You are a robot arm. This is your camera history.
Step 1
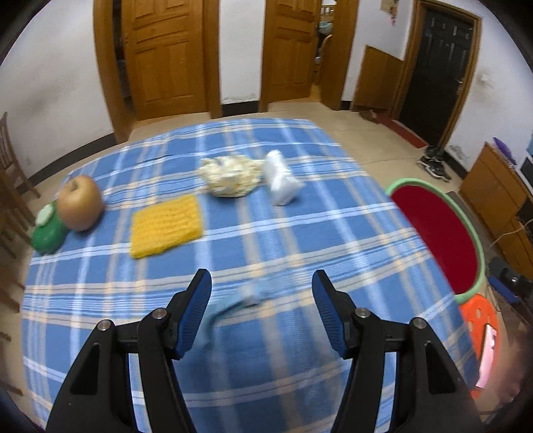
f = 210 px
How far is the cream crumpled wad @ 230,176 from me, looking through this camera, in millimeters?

204

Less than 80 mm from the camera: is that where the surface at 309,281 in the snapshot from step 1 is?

no

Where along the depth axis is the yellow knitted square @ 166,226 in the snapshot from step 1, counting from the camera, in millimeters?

189

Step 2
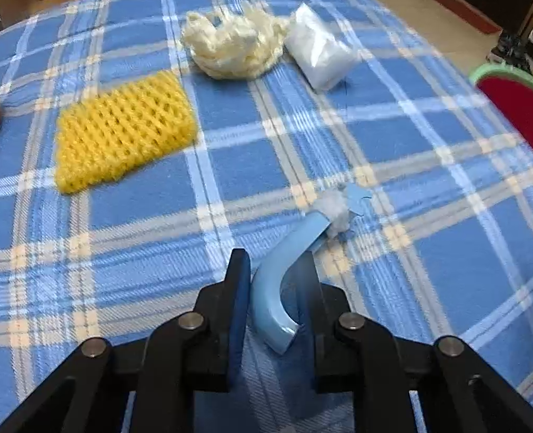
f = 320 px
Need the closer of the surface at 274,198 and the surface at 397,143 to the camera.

surface at 274,198

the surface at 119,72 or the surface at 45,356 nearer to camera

surface at 45,356

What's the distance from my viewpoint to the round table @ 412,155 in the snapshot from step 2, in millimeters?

183

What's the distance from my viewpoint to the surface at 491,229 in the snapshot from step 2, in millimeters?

161

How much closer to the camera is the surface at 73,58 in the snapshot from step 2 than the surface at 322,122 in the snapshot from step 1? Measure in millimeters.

1503

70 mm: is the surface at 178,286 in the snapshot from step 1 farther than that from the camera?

yes

